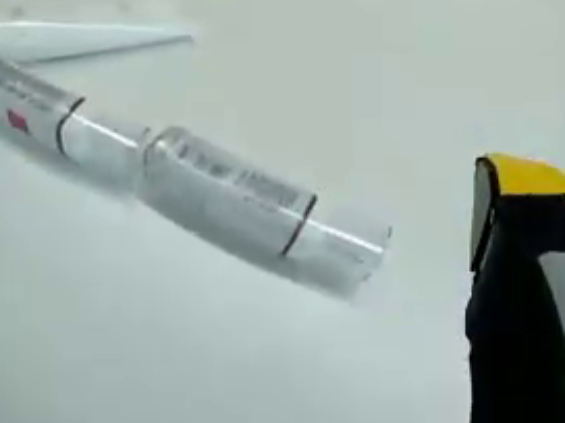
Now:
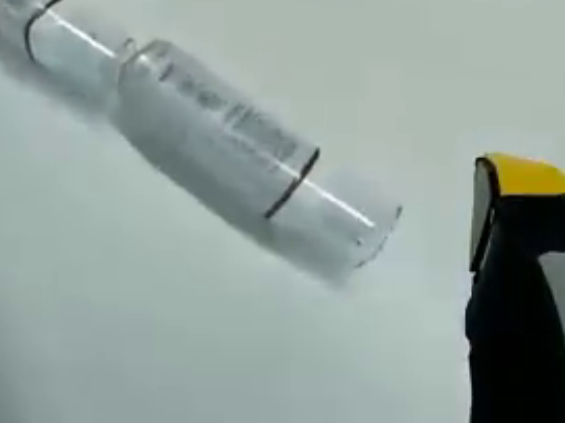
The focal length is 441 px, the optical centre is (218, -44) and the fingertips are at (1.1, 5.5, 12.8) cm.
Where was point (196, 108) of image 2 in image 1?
[211, 178]
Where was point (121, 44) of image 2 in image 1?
[141, 134]
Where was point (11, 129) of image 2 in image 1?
[47, 213]
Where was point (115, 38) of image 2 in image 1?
[135, 130]
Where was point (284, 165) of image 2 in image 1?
[289, 211]
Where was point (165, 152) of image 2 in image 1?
[188, 216]
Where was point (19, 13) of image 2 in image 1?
[48, 117]
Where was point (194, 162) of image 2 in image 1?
[215, 222]
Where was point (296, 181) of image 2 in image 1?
[300, 222]
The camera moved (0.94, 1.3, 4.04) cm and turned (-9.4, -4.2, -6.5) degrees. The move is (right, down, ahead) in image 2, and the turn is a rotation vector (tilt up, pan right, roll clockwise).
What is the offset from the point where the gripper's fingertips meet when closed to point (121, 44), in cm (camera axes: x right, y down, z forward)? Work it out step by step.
In image 1: (141, 134)
Lens distortion: too large to triangulate
Depth: about 18.1 cm
Right of the camera = (x - centre x) * depth / focal length = (121 - 218) * 18.1 / 441 = -4.0 cm
Down from the camera = (y - centre y) * depth / focal length = (44 - (-44)) * 18.1 / 441 = 3.6 cm
Offset = (right, down, depth) - fingertips = (-4.0, 3.6, 18.1) - (1.1, 5.5, 12.8) = (-5.1, -1.9, 5.3) cm
Between the fingers? no
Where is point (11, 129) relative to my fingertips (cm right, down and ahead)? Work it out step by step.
In image 1: (47, 213)
Lens distortion: too large to triangulate
Depth: about 16.4 cm
Right of the camera: about -8.9 cm
Down from the camera: about 7.5 cm
Offset = (right, down, depth) - fingertips = (-8.9, 7.5, 16.4) - (1.1, 5.5, 12.8) = (-10.0, 2.0, 3.6) cm
Between the fingers? no
